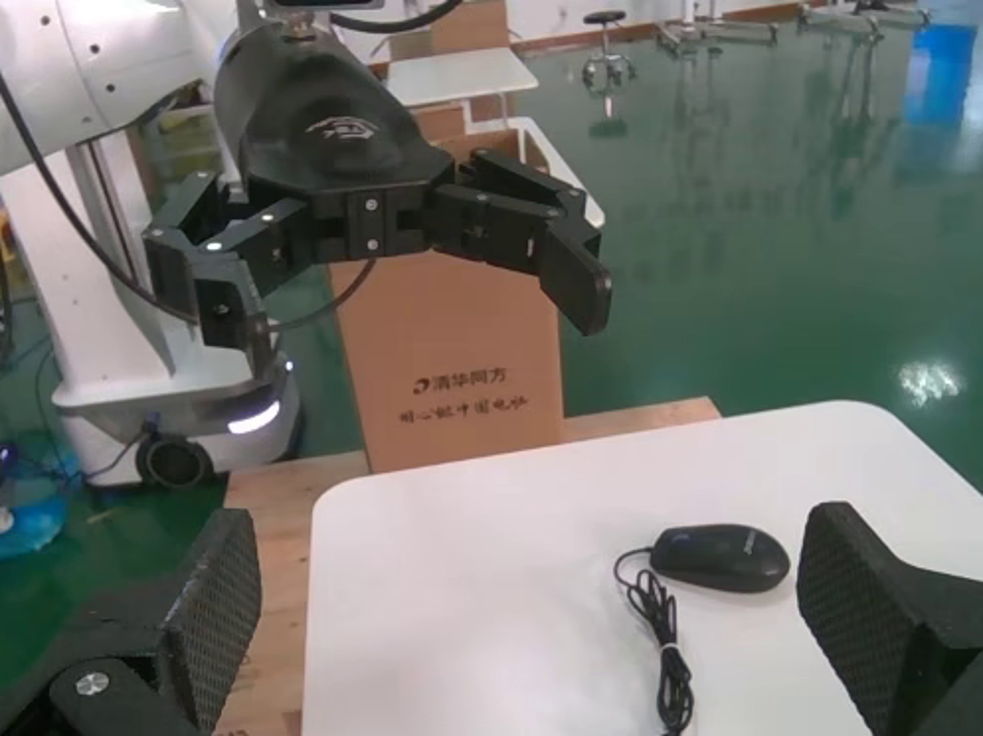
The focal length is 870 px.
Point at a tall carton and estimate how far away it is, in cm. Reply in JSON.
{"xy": [451, 357], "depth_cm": 163.7}
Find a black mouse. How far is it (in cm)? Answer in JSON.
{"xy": [718, 558], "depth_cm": 68.2}
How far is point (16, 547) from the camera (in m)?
2.298
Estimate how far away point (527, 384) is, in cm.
169.0
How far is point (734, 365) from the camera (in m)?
2.511
